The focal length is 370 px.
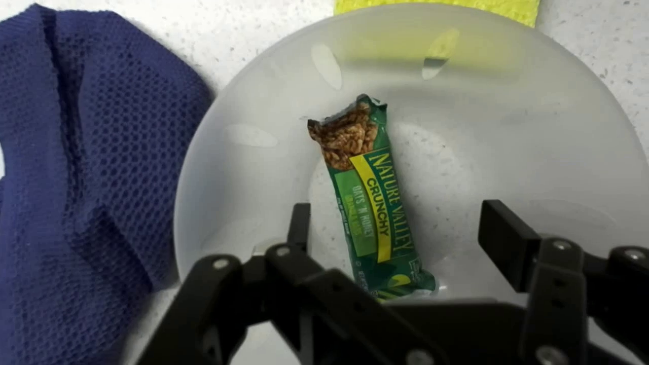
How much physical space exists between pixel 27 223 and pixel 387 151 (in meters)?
0.22

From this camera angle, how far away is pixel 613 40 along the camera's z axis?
0.22 m

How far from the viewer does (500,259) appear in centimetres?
14.7

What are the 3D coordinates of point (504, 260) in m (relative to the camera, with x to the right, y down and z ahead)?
(0.068, 0.030, 0.143)

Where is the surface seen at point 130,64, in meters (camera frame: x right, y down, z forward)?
(-0.120, -0.073, 0.228)

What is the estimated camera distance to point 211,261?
112 millimetres

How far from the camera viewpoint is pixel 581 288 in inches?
3.69

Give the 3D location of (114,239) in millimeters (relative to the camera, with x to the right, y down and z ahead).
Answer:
(-123, 33, 215)

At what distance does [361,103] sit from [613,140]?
0.373 feet

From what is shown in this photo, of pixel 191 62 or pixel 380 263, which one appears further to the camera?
pixel 191 62

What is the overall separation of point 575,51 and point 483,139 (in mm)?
78

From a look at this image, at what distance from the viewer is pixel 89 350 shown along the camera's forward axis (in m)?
0.22

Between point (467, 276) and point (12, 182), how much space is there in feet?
0.97

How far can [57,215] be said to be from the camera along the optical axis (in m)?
0.22

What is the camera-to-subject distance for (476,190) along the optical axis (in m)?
0.23

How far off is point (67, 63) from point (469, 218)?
0.27 meters

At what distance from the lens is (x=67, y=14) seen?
0.762ft

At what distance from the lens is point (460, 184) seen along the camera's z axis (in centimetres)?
24.1

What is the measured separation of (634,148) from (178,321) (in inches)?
7.17
